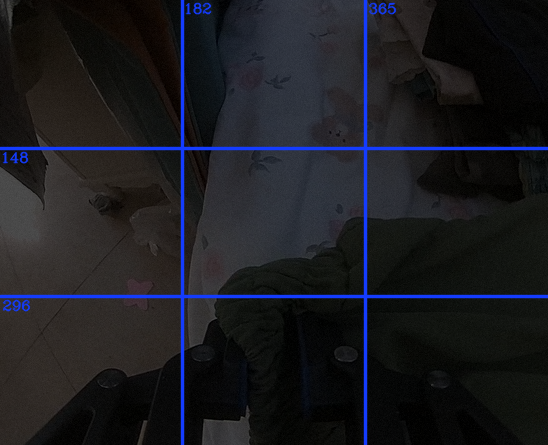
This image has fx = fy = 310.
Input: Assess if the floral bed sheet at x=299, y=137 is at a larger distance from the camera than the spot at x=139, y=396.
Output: Yes.
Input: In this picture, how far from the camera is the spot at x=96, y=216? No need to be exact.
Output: In camera coordinates, the spot at x=96, y=216 has a depth of 75 cm.
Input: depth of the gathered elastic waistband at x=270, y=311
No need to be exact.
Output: The camera sees the gathered elastic waistband at x=270, y=311 at a depth of 9 cm.
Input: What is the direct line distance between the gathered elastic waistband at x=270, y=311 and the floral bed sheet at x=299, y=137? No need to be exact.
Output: The vector from the gathered elastic waistband at x=270, y=311 to the floral bed sheet at x=299, y=137 has a length of 13 cm.
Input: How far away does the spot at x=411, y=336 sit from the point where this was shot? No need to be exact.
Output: Relative to the camera, the spot at x=411, y=336 sits at a depth of 12 cm.
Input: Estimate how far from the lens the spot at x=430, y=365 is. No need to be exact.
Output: The spot at x=430, y=365 is at a depth of 12 cm.
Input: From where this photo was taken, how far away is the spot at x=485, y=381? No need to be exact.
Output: The camera sees the spot at x=485, y=381 at a depth of 11 cm.
